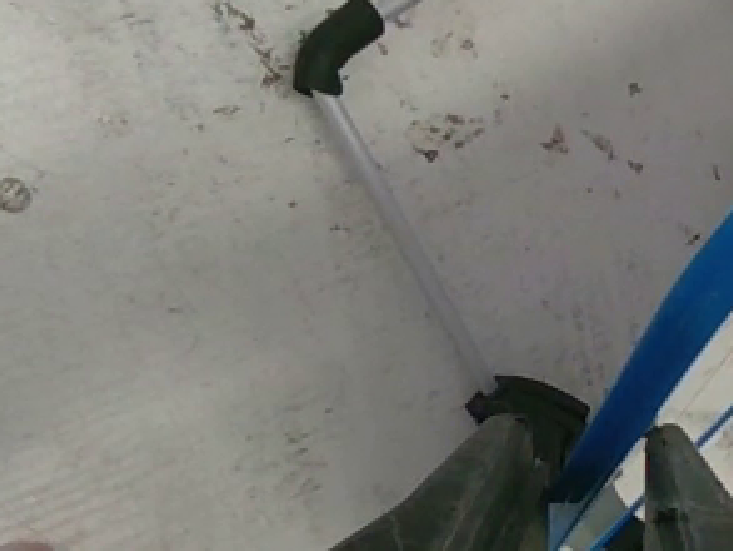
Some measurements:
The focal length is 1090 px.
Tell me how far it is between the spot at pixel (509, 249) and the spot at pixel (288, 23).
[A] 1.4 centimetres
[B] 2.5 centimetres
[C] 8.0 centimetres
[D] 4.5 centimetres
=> [C]
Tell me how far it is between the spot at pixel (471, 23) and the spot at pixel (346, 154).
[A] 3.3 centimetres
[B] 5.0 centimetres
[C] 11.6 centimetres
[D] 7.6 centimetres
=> [B]
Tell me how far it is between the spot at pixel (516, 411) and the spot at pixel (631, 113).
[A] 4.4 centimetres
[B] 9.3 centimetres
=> [B]
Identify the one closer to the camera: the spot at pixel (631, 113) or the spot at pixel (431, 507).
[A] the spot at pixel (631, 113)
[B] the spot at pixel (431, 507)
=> [B]
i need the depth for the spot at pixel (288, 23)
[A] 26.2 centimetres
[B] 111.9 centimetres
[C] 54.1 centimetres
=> [A]
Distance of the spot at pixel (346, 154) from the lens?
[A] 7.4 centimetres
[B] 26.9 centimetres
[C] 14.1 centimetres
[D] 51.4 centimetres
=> [B]
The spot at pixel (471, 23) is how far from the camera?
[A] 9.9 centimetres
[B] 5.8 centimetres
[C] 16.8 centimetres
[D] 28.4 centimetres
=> [D]
